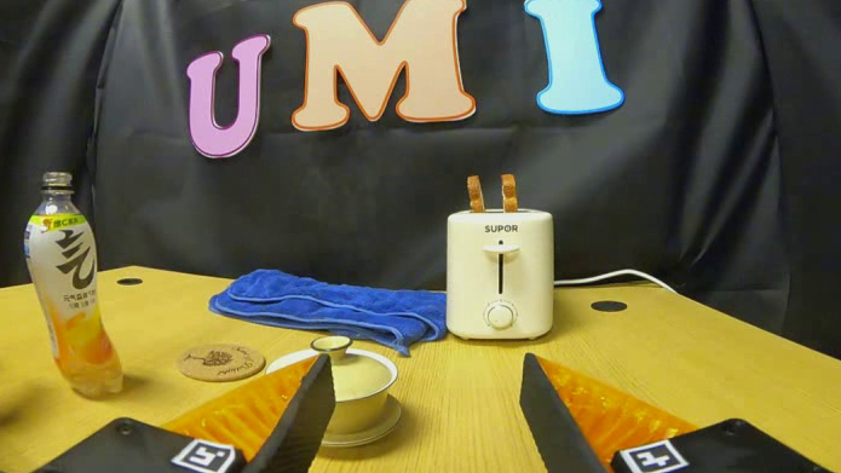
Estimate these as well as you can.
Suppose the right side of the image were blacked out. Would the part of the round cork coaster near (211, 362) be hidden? No
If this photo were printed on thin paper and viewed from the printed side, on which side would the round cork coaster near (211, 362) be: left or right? Left
